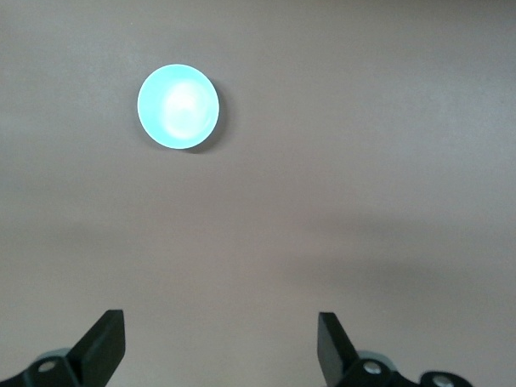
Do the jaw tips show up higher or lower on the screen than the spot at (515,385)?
higher

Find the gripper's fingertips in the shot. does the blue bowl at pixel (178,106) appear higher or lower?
higher

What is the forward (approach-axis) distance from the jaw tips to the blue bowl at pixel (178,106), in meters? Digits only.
0.378

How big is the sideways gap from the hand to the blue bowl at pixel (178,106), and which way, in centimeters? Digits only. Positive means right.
-9.3

